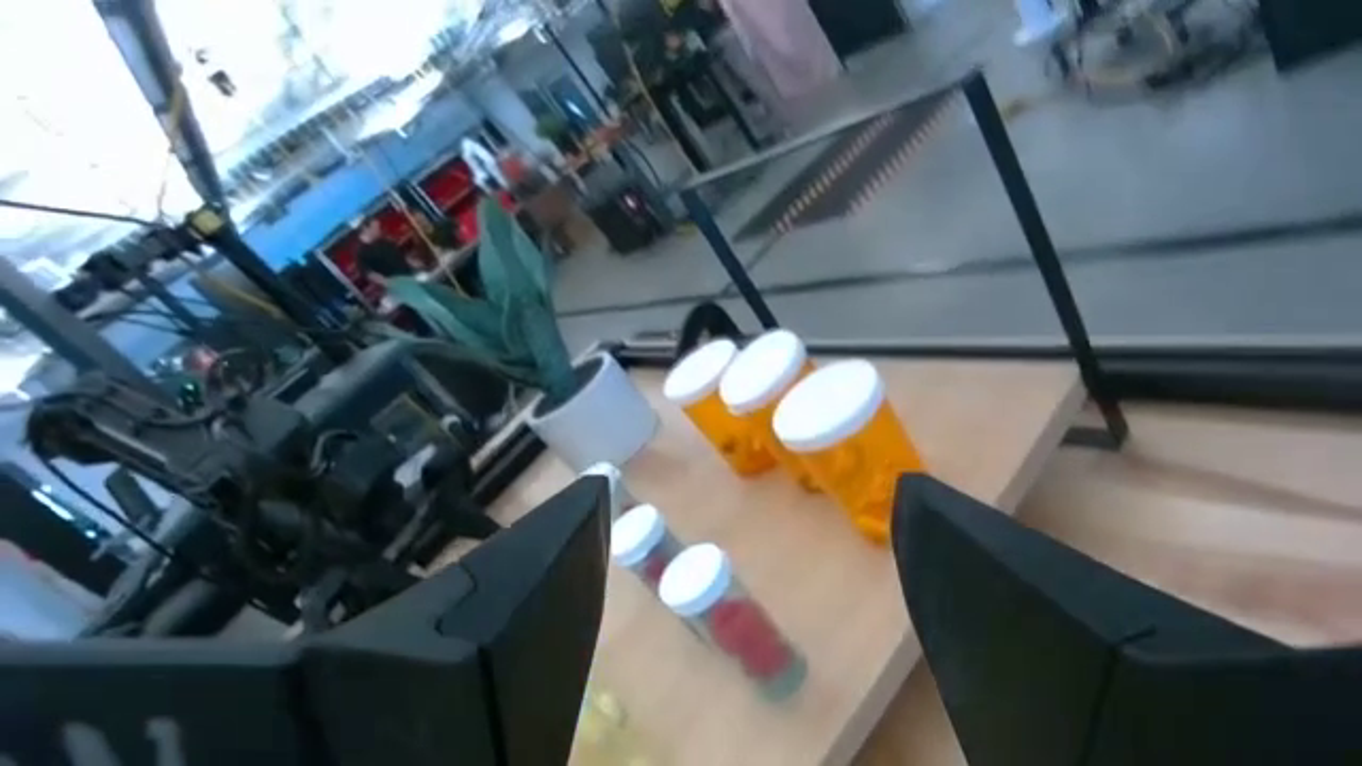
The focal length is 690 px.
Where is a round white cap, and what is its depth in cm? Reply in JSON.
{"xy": [696, 575], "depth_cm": 24.3}
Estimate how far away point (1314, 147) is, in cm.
169.1
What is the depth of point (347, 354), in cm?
163.9
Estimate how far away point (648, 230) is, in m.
4.31
